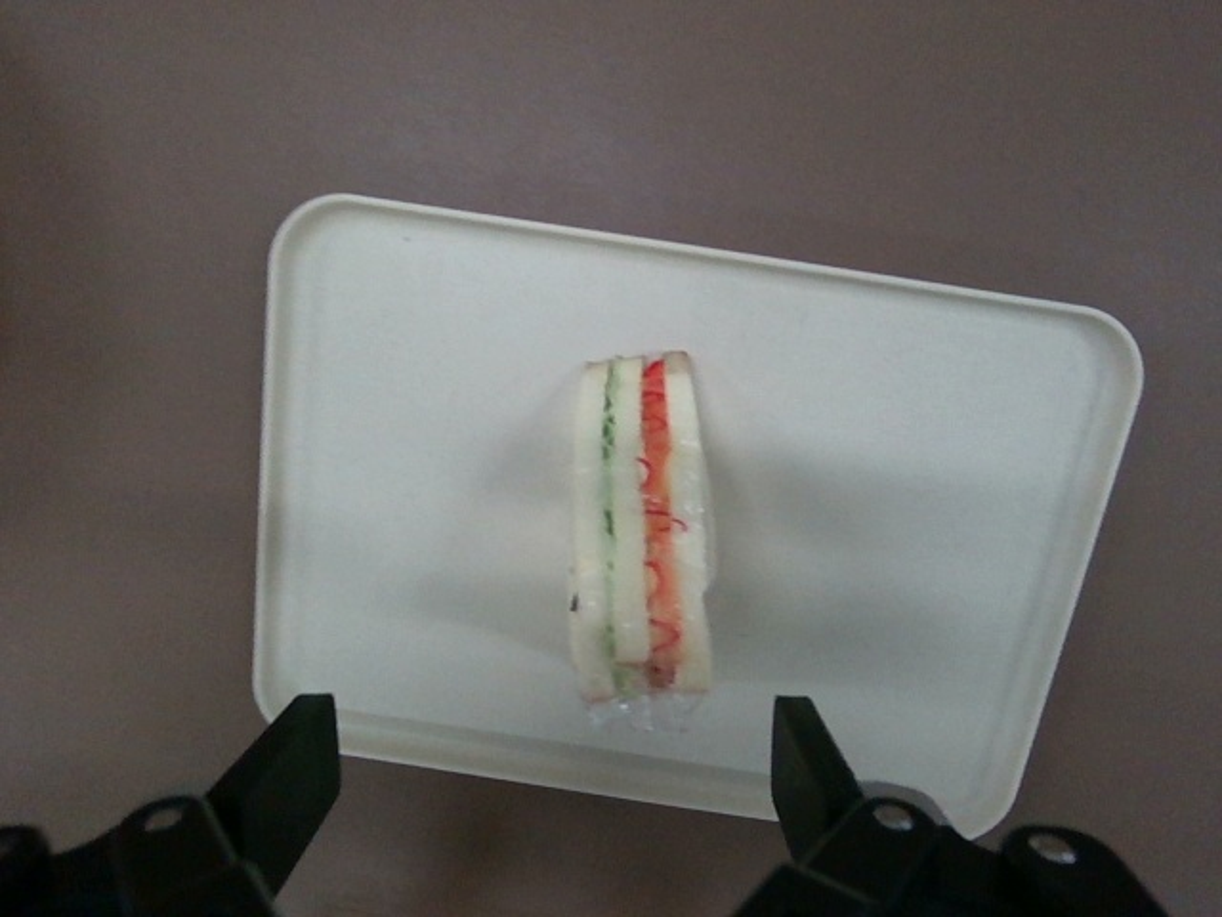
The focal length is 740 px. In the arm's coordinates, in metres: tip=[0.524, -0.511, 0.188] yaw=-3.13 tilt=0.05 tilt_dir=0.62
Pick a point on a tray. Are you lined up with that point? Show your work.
Tray: at (898, 461)
Spot straight below the gripper: (593, 553)
Gap right in the picture: about 0.133 m
Gap up in the picture: about 0.019 m
Picture right, in the arm's axes = (cos(yaw), sin(yaw)) = (cos(-3.13), sin(-3.13)) = (-1.000, -0.012)
Picture up, in the arm's axes = (-sin(yaw), cos(yaw)) = (0.012, -1.000)
Move = gap right * picture right + gap up * picture up = 0.133 * (-1.000, -0.012) + 0.019 * (0.012, -1.000) = (-0.133, -0.021) m
Goal = tip + move = (0.524, -0.511) + (-0.133, -0.021) = (0.391, -0.532) m
Length of the move = sqrt((-0.133)^2 + (-0.021)^2) = 0.135 m
Lined up (within 0.02 m)? 0.135 >= 0.02, so no
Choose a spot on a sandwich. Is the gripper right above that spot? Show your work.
Sandwich: at (648, 545)
Spot straight below the gripper: (593, 553)
Gap right in the picture: about 0.020 m
Gap up in the picture: about 0.003 m
Picture right, in the arm's axes = (cos(yaw), sin(yaw)) = (cos(-3.13), sin(-3.13)) = (-1.000, -0.012)
Picture up, in the arm's axes = (-sin(yaw), cos(yaw)) = (0.012, -1.000)
Move = gap right * picture right + gap up * picture up = 0.020 * (-1.000, -0.012) + 0.003 * (0.012, -1.000) = (-0.020, -0.003) m
Goal = tip + move = (0.524, -0.511) + (-0.020, -0.003) = (0.504, -0.514) m
Length of the move = sqrt((-0.020)^2 + (-0.003)^2) = 0.02022 m
Lined up (within 0.02 m)? 0.02022 >= 0.02, so no
